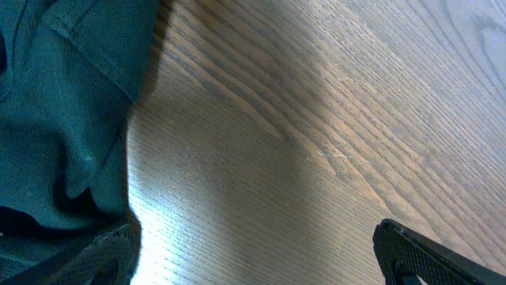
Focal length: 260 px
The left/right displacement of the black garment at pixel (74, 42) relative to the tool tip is 8.7 centimetres to the left.
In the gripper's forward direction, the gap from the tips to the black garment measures 6.2 centimetres.
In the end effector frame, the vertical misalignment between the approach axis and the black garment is 6.2 centimetres up.
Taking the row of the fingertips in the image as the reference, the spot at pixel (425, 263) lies below it.
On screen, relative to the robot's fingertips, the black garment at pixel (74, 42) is higher.
